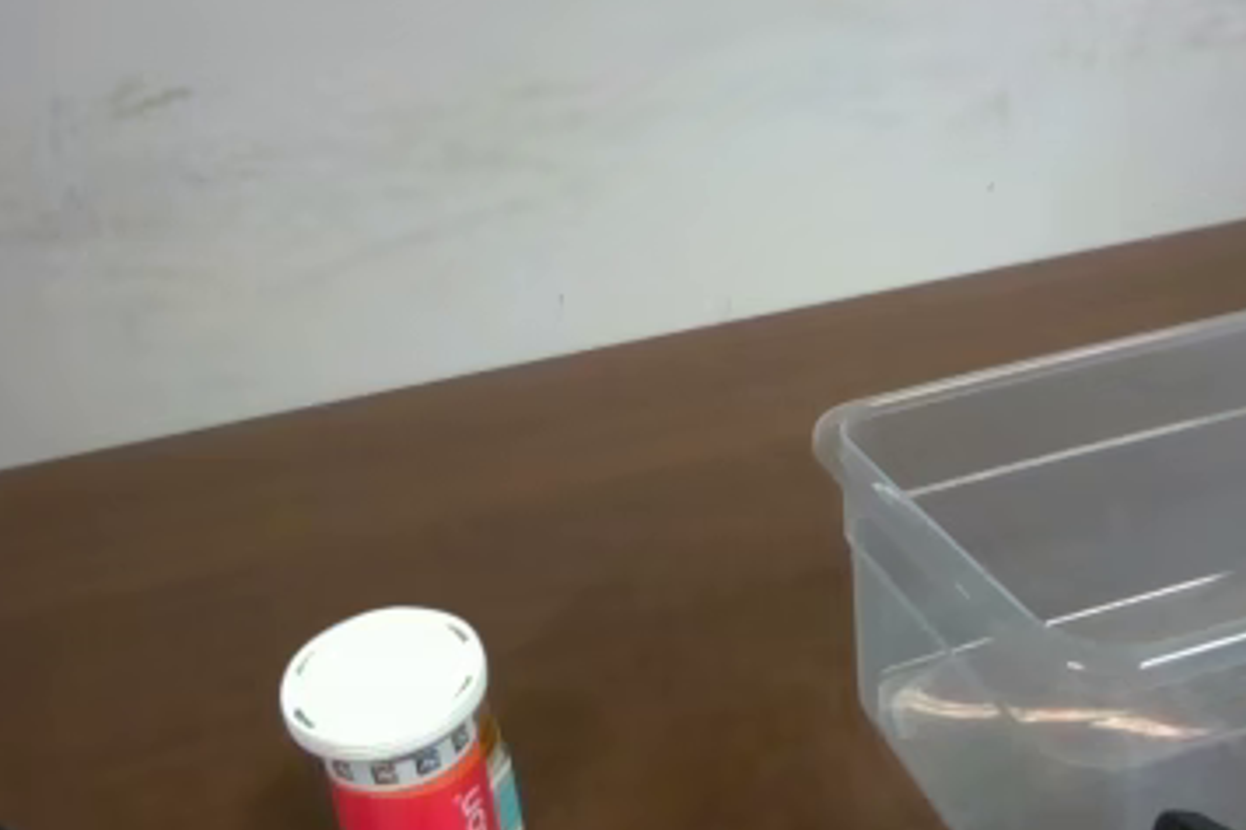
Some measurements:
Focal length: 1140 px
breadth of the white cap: 0.033 m
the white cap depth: 0.183 m
